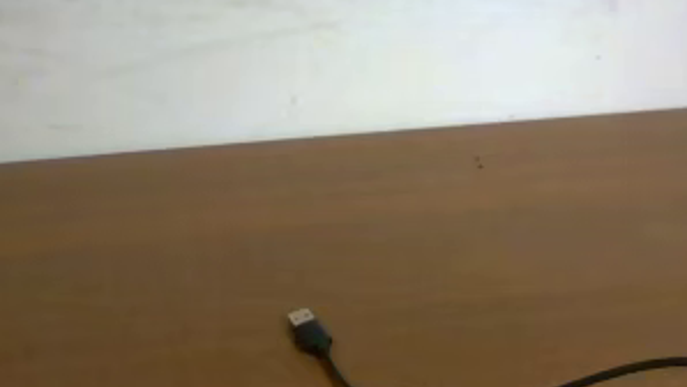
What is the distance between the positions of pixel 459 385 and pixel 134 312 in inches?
7.01

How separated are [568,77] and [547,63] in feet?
0.081

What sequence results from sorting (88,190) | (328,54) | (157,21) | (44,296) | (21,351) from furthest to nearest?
(328,54) → (157,21) → (88,190) → (44,296) → (21,351)

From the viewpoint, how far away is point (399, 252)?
474 mm

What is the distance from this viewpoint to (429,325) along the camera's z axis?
0.406 metres

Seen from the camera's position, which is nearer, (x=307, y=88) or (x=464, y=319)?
(x=464, y=319)

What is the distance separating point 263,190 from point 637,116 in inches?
13.85

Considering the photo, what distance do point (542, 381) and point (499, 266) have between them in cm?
10.4

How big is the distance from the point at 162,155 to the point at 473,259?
266mm

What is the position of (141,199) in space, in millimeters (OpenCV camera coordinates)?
(-145, 4, 526)

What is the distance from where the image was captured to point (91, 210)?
0.509 m

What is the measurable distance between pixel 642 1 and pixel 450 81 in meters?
0.169

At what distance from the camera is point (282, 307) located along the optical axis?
16.30 inches

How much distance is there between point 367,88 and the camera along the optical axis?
25.25 inches

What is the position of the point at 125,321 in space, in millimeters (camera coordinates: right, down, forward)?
(-119, 70, 395)

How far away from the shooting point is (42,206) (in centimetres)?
51.0

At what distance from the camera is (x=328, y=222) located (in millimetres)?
504

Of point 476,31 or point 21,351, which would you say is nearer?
point 21,351

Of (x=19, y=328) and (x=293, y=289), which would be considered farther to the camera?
(x=293, y=289)

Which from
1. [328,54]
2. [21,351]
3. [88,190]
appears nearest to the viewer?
[21,351]

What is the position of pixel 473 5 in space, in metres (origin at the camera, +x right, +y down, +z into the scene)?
(0.102, -0.150, 0.632)

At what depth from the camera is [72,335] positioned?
0.382 metres

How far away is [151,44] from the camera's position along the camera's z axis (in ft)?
1.901
